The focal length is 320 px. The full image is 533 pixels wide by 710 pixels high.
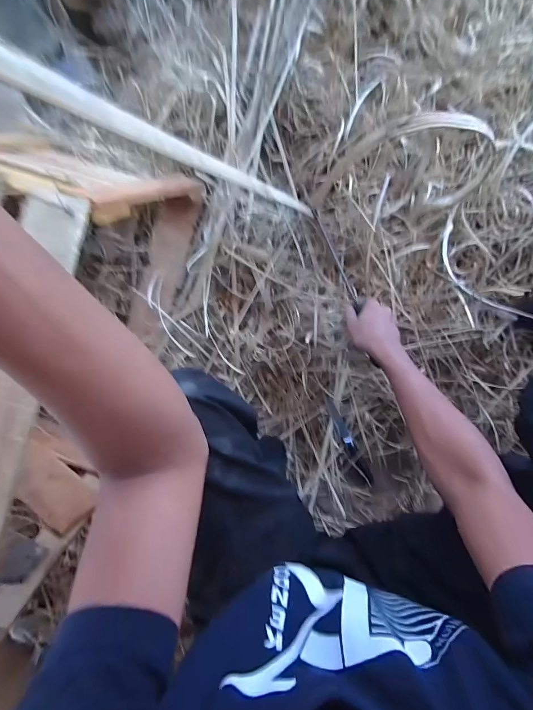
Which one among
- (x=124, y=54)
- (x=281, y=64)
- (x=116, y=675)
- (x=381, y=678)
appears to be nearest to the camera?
(x=116, y=675)

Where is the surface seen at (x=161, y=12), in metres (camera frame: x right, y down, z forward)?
(-0.221, -0.716, 0.702)

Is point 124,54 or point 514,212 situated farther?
point 124,54

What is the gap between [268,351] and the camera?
0.657 metres

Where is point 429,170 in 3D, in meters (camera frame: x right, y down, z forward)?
(0.293, -0.331, 0.595)

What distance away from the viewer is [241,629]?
0.251 metres

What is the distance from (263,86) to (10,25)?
23.17 inches

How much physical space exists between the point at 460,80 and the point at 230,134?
0.423 m

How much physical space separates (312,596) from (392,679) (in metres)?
0.118

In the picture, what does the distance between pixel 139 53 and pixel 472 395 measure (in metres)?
0.995

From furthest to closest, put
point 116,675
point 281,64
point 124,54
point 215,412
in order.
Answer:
point 124,54 → point 281,64 → point 215,412 → point 116,675

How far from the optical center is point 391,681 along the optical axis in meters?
0.192

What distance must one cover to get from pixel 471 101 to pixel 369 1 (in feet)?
0.930

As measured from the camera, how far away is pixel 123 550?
0.212 metres

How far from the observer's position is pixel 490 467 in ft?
1.100

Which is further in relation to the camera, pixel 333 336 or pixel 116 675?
pixel 333 336

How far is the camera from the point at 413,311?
630 mm

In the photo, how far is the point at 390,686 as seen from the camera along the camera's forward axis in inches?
7.43

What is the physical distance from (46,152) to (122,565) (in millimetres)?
674

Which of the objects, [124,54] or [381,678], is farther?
[124,54]

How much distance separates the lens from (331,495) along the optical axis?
64.3 cm

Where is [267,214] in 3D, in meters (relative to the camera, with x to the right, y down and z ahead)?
(0.002, -0.284, 0.663)

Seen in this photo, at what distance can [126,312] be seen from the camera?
674mm
